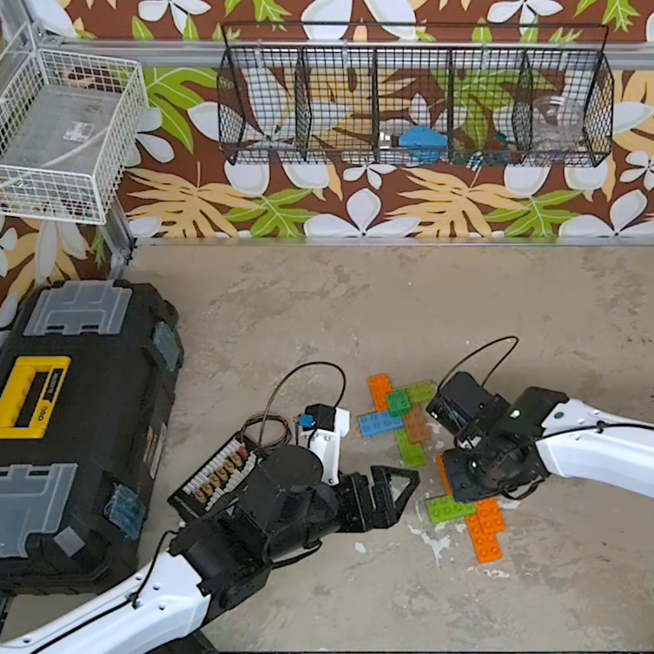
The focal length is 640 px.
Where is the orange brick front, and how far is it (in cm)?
(380, 386), 101.1 cm
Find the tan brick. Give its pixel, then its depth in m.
(417, 433), 0.955 m
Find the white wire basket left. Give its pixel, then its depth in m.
(47, 135), 0.867 m
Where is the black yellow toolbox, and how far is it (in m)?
(70, 427), 0.793 m
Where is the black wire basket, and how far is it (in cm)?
(505, 95), 99.3 cm
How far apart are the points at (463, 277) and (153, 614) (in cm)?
80.2
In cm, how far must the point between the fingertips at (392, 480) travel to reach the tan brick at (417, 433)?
16.3
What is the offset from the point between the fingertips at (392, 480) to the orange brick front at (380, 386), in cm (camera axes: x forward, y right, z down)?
21.3, -1.9, -9.2
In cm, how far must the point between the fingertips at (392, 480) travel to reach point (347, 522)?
10.2
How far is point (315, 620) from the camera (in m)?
0.812
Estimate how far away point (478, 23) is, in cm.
93.4
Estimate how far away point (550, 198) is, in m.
1.199
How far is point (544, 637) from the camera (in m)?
0.803
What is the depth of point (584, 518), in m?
0.905
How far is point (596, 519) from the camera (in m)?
0.904
